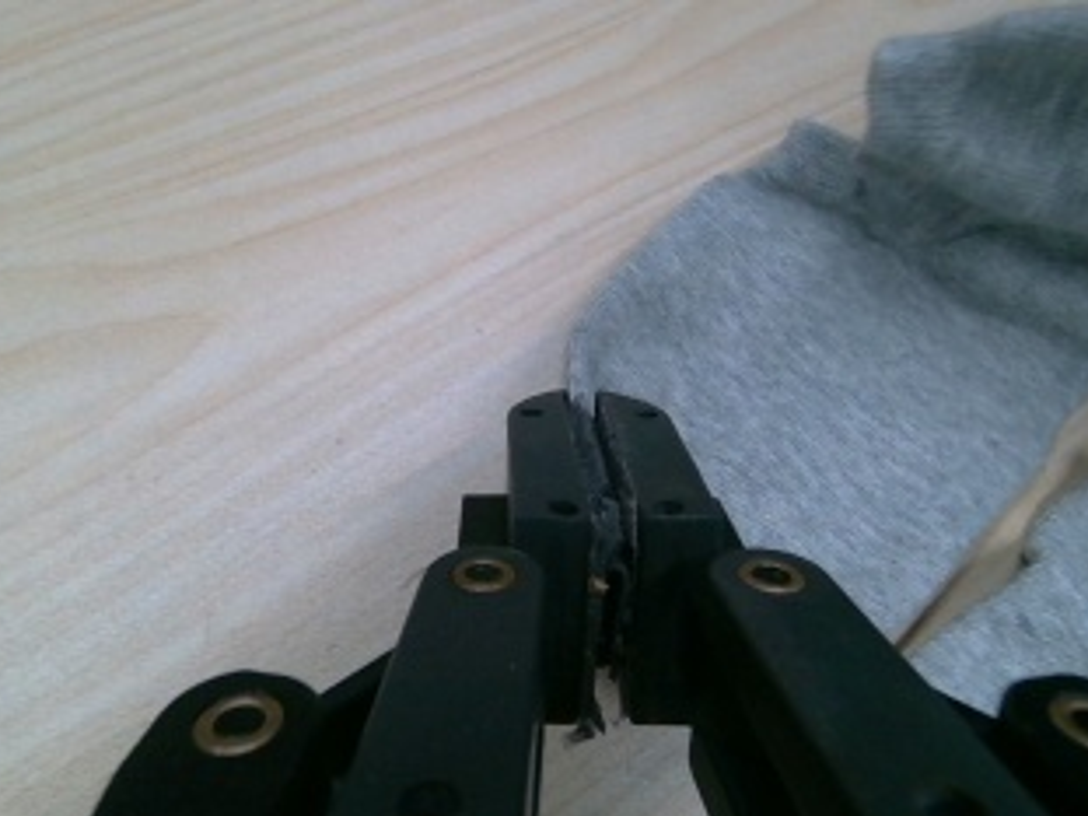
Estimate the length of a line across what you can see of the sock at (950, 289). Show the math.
Real size ≈ 7.7 cm
Edges: (792, 136), (1071, 406)
Size in pixels = sqrt((1071 - 792)^2 + (406 - 136)^2) = 388 px
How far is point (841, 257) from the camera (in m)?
0.14
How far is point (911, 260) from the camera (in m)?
0.15
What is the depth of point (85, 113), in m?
0.15
